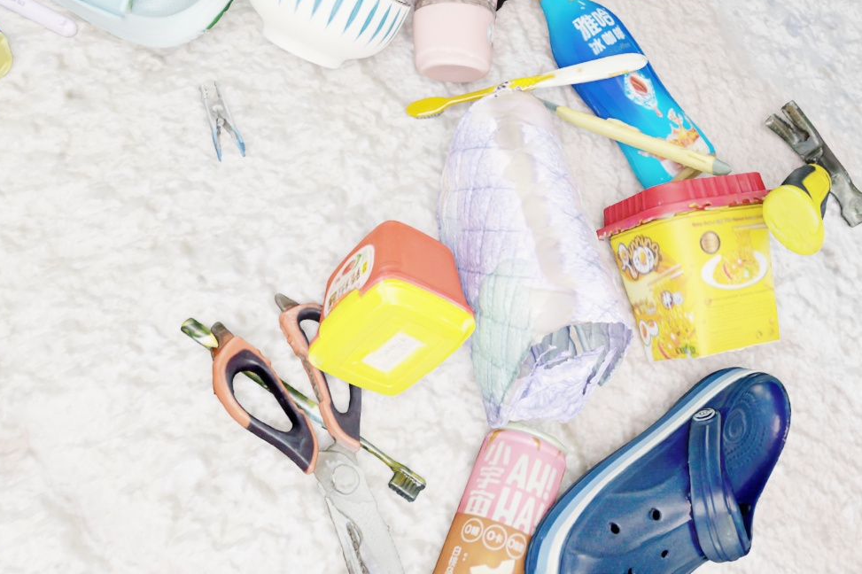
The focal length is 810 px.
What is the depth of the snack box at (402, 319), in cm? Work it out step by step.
Opposite edges: (444, 244), (323, 372)
True span parallel to the image plane ≈ 11.1 cm
Span in the image = √((444 − 323)² + (372 − 244)²) = 176 px
Distance from the camera = focal length × true span / span in the image = 810 × 11.1 / 176 = 51.1 cm
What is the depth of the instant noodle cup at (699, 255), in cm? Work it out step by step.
Opposite edges: (688, 179), (688, 358)
True span parallel to the image plane ≈ 13.4 cm
Span in the image = 358 − 179 = 179 px
Distance from the camera = focal length × true span / span in the image = 810 × 13.4 / 179 = 60.6 cm
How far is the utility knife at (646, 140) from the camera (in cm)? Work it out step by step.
Opposite edges: (543, 103), (729, 172)
True span parallel to the image plane ≈ 15.2 cm
Span in the image = √((729 − 543)² + (172 − 103)²) = 198 px
Distance from the camera = focal length × true span / span in the image = 810 × 15.2 / 198 = 62.2 cm
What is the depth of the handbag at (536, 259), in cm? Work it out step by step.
Opposite edges: (490, 95), (571, 418)
True span parallel to the image plane ≈ 21.4 cm
Span in the image = √((571 − 490)² + (418 − 95)²) = 333 px
Distance from the camera = focal length × true span / span in the image = 810 × 21.4 / 333 = 52.1 cm
